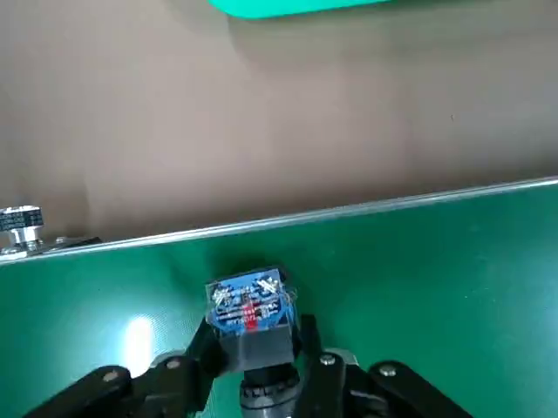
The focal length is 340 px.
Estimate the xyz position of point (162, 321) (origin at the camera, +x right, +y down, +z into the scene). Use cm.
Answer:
(-6.2, 5.9, 17.7)

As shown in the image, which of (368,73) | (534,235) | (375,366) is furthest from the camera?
(368,73)

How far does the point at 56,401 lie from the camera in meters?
0.091

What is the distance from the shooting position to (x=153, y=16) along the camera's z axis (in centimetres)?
22.6

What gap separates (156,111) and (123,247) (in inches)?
4.15

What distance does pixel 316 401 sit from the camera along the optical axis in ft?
0.265

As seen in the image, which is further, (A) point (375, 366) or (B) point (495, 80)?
(B) point (495, 80)

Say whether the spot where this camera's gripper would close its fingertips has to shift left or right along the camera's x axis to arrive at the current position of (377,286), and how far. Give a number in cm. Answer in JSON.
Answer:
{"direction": "right", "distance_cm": 5.8}

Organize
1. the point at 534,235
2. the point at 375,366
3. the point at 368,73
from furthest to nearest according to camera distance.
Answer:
1. the point at 368,73
2. the point at 534,235
3. the point at 375,366

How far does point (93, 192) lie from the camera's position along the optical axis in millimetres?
237

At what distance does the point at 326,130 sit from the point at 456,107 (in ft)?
0.301

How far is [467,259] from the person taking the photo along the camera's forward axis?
0.171 m

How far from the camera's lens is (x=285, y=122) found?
0.764 feet

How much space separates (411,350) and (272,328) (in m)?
0.087

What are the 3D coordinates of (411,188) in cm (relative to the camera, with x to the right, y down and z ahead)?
(9.2, -1.6, 23.8)

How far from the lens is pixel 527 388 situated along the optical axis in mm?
176

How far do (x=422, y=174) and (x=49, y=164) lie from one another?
26.2cm

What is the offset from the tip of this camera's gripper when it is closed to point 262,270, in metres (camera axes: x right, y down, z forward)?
(0.001, -0.029, -0.013)

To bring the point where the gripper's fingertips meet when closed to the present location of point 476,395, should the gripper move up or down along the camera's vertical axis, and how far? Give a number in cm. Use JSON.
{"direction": "down", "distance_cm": 4.3}

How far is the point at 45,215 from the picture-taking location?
23.8 cm

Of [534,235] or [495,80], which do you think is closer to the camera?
[534,235]

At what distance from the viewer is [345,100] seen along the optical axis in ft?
0.760

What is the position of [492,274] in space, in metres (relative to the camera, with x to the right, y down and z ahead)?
(0.109, 0.033, 0.172)

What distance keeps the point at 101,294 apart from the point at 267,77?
0.553ft

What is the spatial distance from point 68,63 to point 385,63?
0.217 m

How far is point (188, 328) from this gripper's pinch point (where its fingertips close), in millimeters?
45
